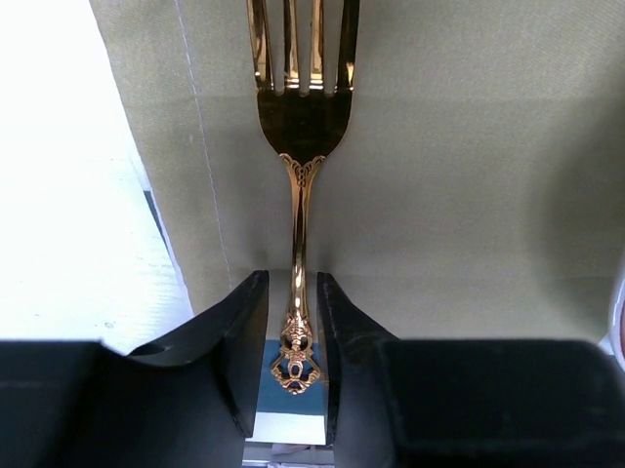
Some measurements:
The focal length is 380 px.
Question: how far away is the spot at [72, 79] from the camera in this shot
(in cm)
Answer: 10.8 cm

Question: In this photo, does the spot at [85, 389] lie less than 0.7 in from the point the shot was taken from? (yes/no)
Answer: No

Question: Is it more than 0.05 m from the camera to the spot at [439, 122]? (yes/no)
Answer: Yes

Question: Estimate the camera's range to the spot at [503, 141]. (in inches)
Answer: 4.4 in

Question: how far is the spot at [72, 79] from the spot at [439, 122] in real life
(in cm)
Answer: 10.5 cm

